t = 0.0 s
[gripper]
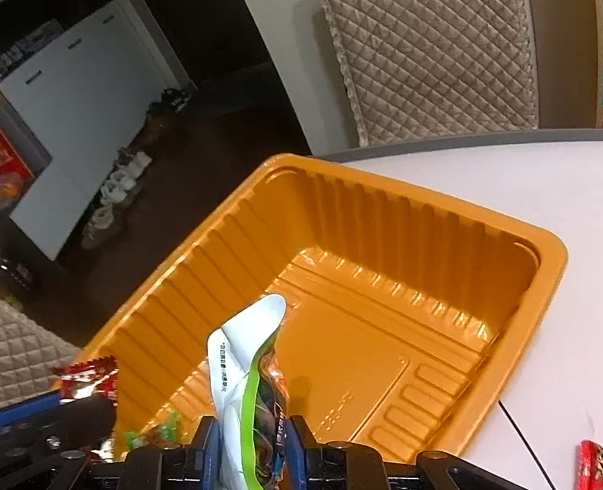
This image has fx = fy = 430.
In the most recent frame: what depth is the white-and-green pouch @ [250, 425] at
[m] 0.122m
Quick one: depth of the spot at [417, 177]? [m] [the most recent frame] 0.364m
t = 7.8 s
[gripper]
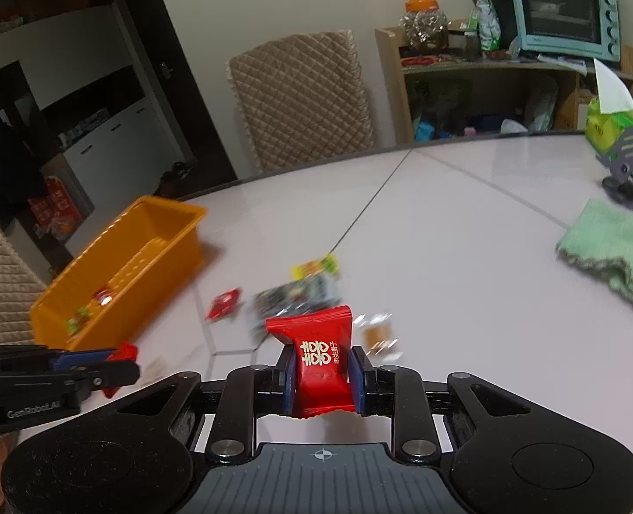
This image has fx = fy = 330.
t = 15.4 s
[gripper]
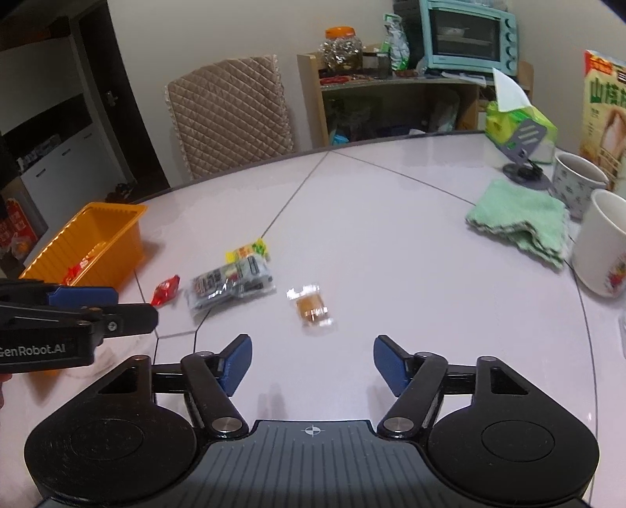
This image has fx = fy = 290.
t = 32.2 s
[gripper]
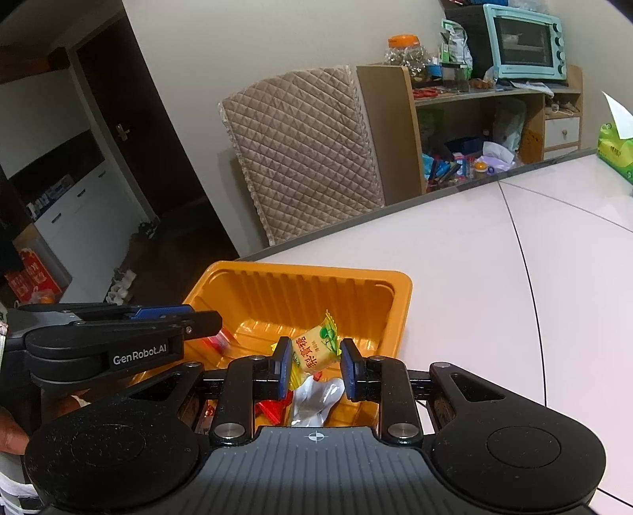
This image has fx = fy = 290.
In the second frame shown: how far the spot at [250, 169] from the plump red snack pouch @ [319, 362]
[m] 1.438m
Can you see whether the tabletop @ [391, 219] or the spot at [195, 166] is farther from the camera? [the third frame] the spot at [195, 166]
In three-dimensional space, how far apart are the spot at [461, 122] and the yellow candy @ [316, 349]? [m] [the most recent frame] 1.347m
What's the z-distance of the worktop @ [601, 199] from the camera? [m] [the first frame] 0.288m
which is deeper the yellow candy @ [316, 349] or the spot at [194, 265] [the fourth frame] the spot at [194, 265]
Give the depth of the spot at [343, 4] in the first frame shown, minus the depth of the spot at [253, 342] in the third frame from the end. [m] 0.520m
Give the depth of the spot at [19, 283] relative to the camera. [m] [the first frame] 1.764m
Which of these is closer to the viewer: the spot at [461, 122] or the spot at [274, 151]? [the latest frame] the spot at [274, 151]
